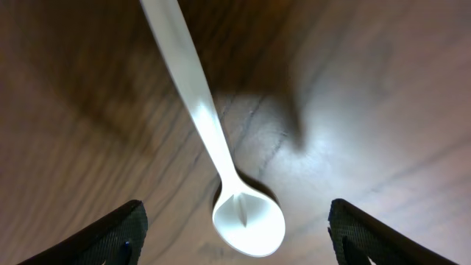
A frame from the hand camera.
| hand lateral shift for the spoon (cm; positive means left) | -0.7 |
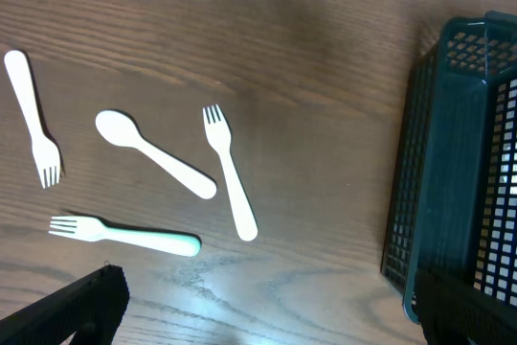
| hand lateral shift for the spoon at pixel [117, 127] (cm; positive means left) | +17.0 |
